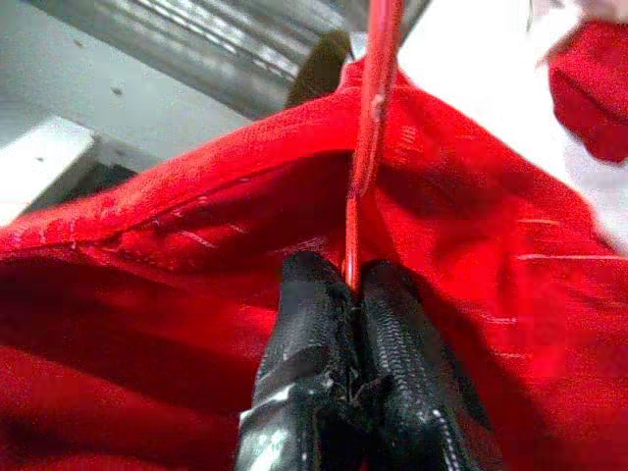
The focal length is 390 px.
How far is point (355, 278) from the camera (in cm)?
8.1
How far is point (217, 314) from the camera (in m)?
0.121
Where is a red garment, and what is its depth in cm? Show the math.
Location: (590, 71)
Endpoints: (588, 23), (588, 151)
Size in the image = 151 - 23 = 128 px
Physical size ≈ 7.1 cm
Distance = focal length · physical size / size in the image = 390 · 7.1 / 128 = 21.6 cm
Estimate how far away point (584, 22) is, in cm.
22.3
